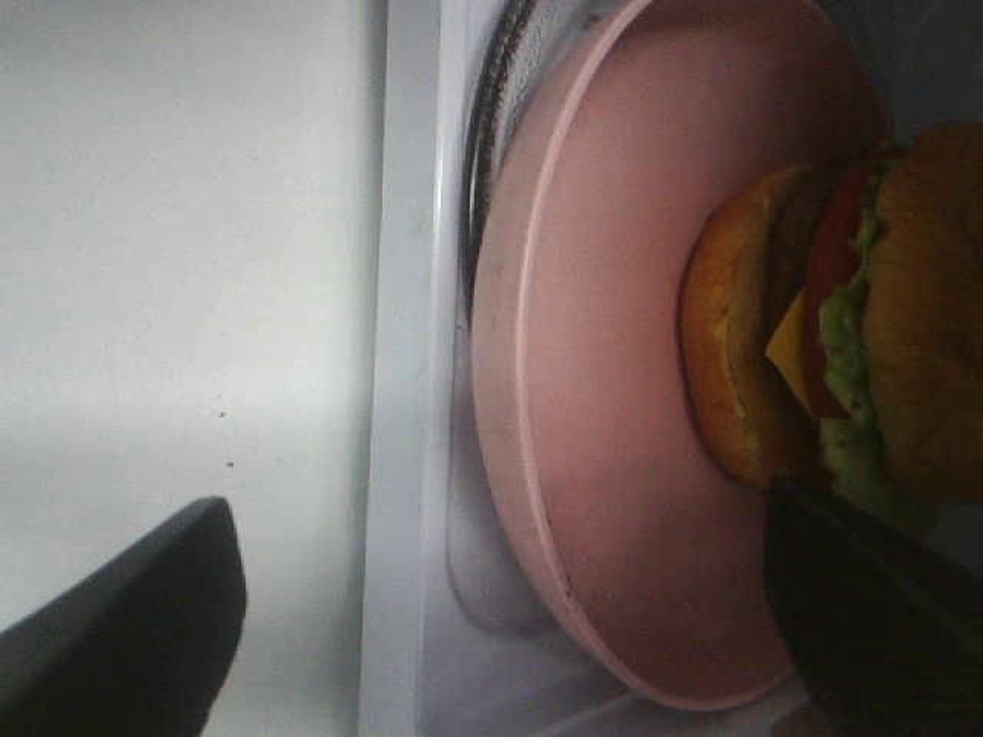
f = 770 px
If you covered the half of the photo that doesn't show the burger at pixel (831, 300), which half would stay visible, right or left?
a. right
b. left

a. right

Fill the blank with right or left so the sentence is correct for the camera view: 'The gripper is not to the ___ of the burger at pixel (831, 300).'
a. right
b. left

a. right

